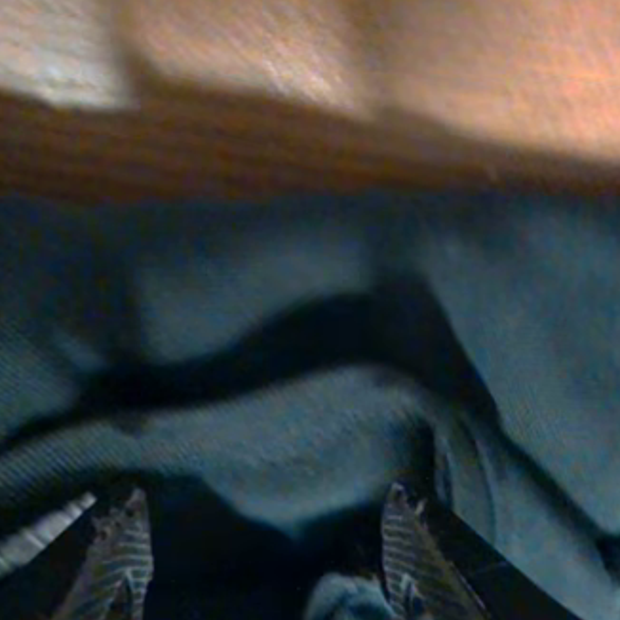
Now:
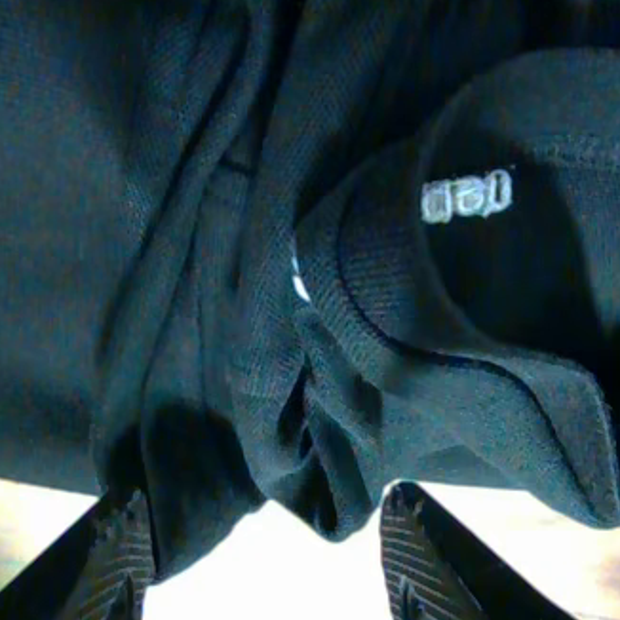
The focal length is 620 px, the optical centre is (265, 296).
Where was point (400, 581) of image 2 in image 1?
on the gripper
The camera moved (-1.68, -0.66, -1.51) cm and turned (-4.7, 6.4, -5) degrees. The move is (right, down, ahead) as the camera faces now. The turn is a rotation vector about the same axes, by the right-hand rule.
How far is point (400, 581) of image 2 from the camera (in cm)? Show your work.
In image 1: it moves with the camera, so can't triangulate
Estimated depth: about 8.3 cm
